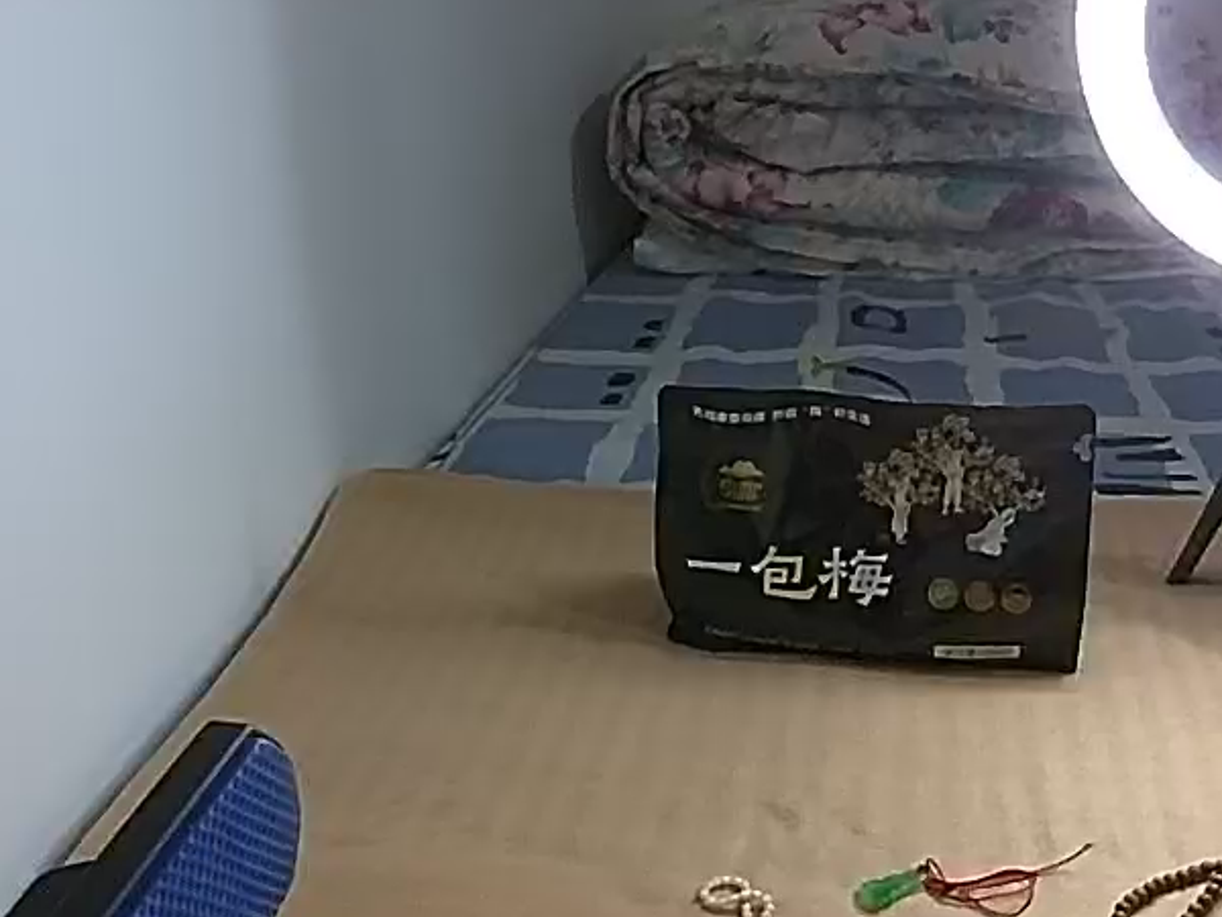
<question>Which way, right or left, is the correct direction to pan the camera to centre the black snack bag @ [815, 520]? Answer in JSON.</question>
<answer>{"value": "right"}</answer>
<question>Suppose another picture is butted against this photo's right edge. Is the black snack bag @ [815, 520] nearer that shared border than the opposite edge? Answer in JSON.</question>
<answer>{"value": "yes"}</answer>
